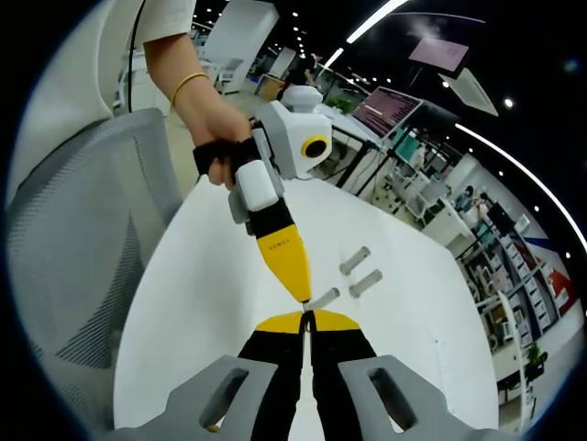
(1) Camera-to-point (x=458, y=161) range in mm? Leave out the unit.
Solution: 4674
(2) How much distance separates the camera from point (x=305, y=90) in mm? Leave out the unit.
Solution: 151
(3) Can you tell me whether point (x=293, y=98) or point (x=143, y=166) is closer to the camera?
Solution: point (x=293, y=98)
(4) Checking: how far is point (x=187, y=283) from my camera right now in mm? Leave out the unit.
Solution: 200
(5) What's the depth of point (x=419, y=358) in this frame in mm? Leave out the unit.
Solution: 273
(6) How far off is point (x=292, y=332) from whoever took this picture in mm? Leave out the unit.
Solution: 80
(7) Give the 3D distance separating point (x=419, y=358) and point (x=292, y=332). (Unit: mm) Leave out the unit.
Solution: 383
